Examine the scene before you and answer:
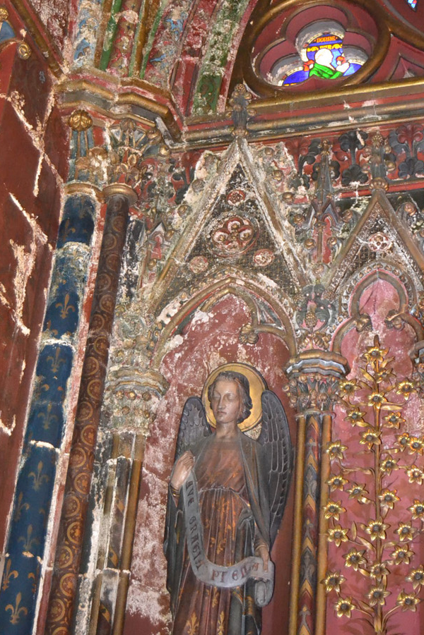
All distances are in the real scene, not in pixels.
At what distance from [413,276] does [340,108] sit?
1.65 metres

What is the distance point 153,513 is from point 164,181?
2.51m

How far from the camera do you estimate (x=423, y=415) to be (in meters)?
8.18

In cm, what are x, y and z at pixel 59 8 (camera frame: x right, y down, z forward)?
(-112, -226, 933)

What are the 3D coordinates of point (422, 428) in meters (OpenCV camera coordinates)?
(1.32, 0.70, 8.12)

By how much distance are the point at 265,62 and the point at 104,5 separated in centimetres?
151

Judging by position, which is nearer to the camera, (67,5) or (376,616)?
(376,616)

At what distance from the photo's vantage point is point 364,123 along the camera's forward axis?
9.34 meters

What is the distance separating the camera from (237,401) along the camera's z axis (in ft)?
28.1

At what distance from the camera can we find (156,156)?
9507 mm

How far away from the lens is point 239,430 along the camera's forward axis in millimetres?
8491

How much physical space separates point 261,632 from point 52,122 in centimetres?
376

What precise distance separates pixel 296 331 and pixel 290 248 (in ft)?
2.17

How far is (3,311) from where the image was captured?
7.99 meters

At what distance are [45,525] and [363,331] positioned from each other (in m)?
2.43

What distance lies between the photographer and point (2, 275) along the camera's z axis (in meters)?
8.01

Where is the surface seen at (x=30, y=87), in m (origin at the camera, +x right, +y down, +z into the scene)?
(-1.23, -1.56, 8.70)

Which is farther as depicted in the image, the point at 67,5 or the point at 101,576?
the point at 67,5

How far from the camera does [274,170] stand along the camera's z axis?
9.26 metres

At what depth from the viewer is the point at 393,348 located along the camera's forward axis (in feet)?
28.1
